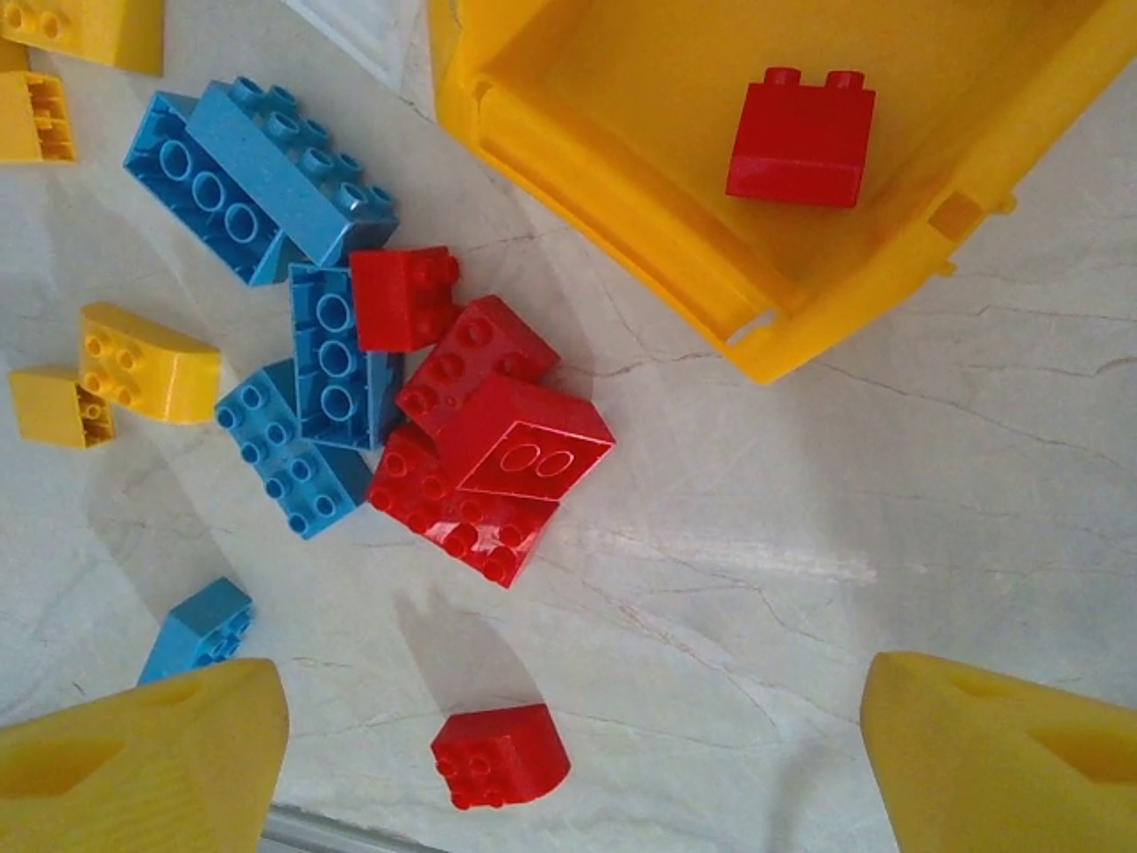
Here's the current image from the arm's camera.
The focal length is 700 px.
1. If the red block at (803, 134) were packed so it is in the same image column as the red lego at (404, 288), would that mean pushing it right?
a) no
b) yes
a) no
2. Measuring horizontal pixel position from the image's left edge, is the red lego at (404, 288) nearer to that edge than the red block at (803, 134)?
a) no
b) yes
b) yes
